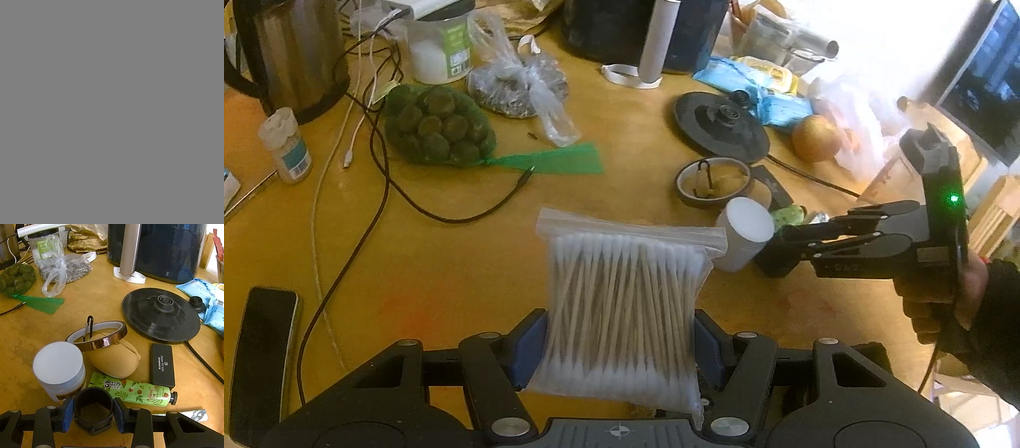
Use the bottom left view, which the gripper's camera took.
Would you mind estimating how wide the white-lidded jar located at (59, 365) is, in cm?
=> 5.2
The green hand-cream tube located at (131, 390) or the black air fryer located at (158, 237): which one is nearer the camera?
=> green hand-cream tube
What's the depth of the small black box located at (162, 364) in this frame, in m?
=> 0.218
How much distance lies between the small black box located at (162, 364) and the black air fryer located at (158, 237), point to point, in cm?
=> 29.2
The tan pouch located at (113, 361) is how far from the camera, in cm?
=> 19.5
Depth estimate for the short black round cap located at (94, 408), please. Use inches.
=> 6.9
